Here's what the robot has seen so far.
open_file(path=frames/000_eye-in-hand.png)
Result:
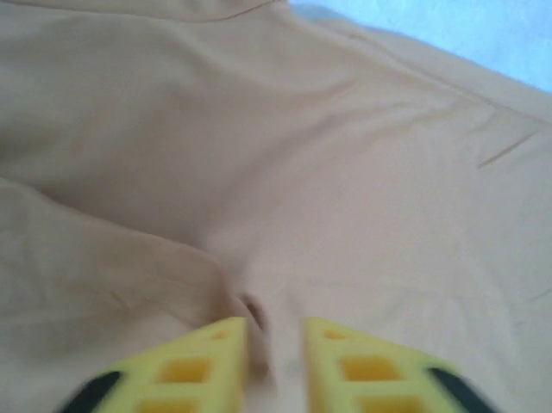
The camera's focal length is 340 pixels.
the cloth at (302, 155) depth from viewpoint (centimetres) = 14
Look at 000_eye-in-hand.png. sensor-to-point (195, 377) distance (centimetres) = 7
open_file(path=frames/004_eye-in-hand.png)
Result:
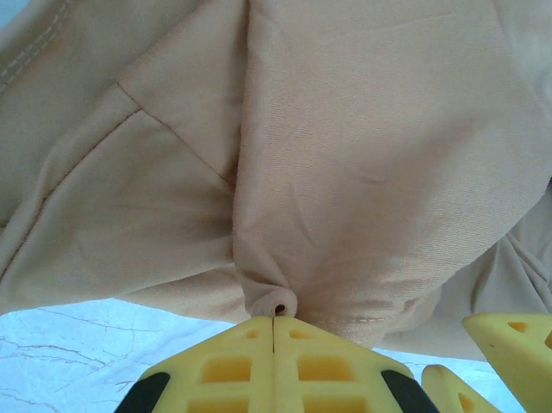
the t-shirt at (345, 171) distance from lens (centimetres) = 13
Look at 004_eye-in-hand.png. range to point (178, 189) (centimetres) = 11
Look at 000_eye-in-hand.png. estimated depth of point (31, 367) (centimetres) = 11
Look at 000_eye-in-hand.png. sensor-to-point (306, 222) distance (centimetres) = 14
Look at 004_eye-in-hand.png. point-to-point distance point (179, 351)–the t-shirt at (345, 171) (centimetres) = 10
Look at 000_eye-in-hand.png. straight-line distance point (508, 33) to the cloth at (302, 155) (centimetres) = 16
